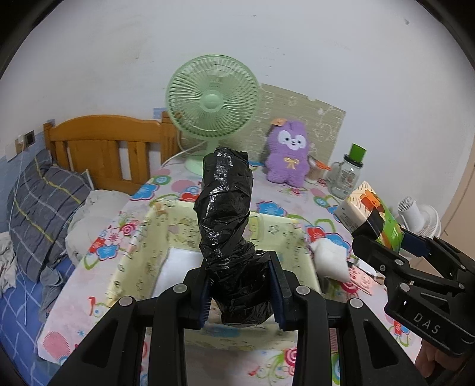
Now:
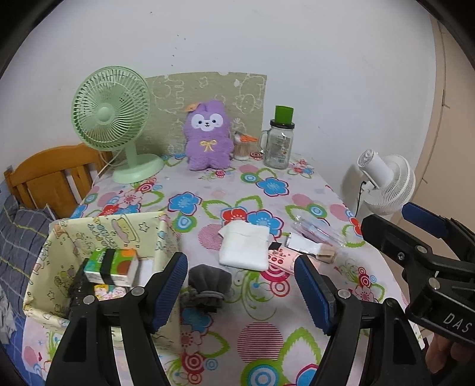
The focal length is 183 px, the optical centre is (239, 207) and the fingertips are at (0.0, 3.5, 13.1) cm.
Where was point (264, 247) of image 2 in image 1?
[345, 264]
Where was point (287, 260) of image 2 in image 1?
[358, 277]
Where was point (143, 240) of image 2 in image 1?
[265, 241]
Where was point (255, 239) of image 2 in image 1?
[339, 257]
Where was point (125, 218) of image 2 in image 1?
[260, 217]
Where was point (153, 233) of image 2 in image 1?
[278, 237]
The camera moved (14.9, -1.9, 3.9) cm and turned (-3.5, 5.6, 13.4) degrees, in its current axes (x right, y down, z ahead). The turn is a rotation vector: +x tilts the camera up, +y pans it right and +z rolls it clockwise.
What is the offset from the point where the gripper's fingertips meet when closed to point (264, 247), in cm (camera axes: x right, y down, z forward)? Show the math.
Match in image 1: (345, 264)
Lens distortion: too large to triangulate
Estimated depth ≈ 27.2 cm
Right of the camera ≈ 3.8 cm
Down from the camera ≈ 6.1 cm
Offset = (right, down, depth) - fingertips = (3.8, 6.1, 27.2) - (0.0, 3.5, 13.1) = (3.8, 2.6, 14.1) cm
Between the fingers? no
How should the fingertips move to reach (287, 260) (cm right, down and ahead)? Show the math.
Match in image 1: (358, 277)
Lens distortion: too large to triangulate
Estimated depth ≈ 26.9 cm
Right of the camera ≈ 7.4 cm
Down from the camera ≈ 8.2 cm
Offset = (right, down, depth) - fingertips = (7.4, 8.2, 26.9) - (0.0, 3.5, 13.1) = (7.4, 4.7, 13.8) cm
Between the fingers? no
